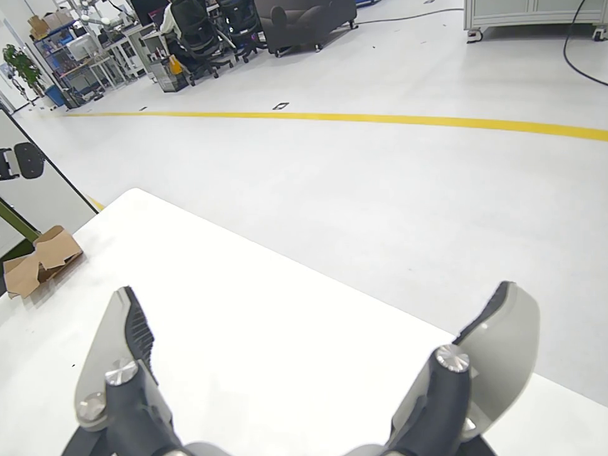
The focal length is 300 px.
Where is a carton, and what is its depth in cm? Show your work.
Position in the image: (39, 261)
Edges: (6, 287), (72, 237)
Span in pixels = √((72 − 6)² + (287 − 237)²) = 83 px
Actual span ≈ 15.5 cm
Depth = focal length × actual span / span in pixels = 300 × 15.5 / 83 = 56.0 cm
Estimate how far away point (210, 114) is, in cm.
269.0
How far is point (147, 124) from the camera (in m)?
2.913
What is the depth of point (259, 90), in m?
2.829
